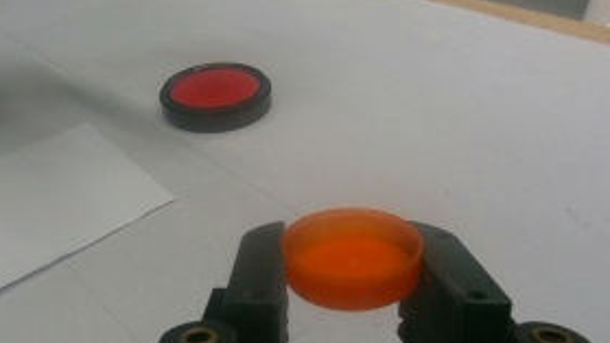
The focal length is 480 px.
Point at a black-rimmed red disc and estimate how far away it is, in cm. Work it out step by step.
Location: (215, 97)
Edge pixels: (160, 98), (270, 98)
Size in the image = 270 − 160 = 110 px
Real size ≈ 6.6 cm
Distance = focal length × real size ÷ size in the image = 480 × 6.6 ÷ 110 = 28.8 cm
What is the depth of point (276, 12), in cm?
42.3
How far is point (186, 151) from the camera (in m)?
0.265
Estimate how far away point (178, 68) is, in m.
0.344
